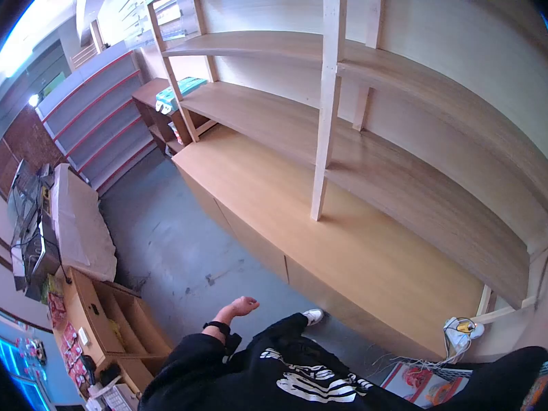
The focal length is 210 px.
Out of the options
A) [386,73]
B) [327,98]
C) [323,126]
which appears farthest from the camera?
[323,126]

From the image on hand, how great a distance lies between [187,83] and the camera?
122.7cm

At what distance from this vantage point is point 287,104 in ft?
3.114

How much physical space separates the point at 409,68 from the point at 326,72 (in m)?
0.219

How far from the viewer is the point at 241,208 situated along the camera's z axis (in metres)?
1.016

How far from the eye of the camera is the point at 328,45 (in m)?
0.329

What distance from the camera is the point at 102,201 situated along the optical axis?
91.33 inches

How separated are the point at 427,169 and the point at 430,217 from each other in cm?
22.0

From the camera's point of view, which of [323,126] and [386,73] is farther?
[323,126]

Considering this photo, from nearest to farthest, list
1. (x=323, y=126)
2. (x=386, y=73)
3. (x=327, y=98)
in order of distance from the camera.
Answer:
(x=386, y=73) < (x=327, y=98) < (x=323, y=126)

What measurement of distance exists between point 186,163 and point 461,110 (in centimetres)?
138.7

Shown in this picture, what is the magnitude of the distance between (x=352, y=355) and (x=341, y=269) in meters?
1.090

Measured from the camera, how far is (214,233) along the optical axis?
6.521 feet

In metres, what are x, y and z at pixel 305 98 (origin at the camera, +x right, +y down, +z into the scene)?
(0.136, -0.485, 0.854)

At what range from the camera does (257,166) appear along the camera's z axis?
3.742 feet

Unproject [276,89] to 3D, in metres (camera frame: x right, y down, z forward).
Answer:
(0.006, -0.571, 0.929)

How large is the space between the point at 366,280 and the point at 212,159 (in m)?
1.077

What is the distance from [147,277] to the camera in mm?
1634

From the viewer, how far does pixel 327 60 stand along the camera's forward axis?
36.0cm

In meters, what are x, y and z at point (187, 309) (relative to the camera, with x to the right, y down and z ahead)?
(-0.724, 0.857, 1.480)

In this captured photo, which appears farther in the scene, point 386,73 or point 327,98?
point 327,98

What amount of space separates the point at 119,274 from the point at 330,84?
2.093 meters
